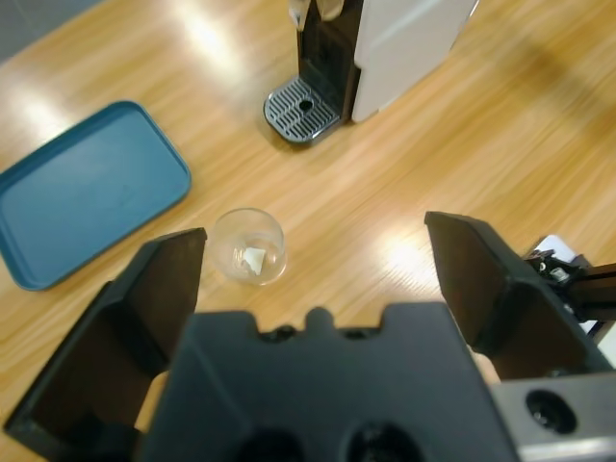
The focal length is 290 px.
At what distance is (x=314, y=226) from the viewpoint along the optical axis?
1.178ft

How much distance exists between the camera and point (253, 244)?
0.352 m

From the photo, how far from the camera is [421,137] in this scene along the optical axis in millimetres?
389

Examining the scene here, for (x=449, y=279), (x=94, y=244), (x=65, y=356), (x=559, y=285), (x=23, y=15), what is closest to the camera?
(x=65, y=356)

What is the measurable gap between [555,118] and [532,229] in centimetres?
17.8

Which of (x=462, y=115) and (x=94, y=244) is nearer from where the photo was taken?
(x=94, y=244)

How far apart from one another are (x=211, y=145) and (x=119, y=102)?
134 millimetres

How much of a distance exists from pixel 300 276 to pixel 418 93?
1.007 ft

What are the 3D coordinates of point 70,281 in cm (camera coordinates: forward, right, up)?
(33.7, -29.0, -3.8)

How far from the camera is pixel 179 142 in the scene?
1.240ft

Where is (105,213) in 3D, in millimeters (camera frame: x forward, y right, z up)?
(353, -259, 45)

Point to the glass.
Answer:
(248, 246)

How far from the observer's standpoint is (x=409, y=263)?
13.84 inches

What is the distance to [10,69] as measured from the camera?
1.291 ft

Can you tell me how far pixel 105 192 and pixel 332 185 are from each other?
0.288 metres

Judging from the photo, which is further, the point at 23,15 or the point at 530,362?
the point at 23,15

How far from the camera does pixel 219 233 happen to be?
35.4 centimetres

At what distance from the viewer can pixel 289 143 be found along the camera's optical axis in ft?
1.254
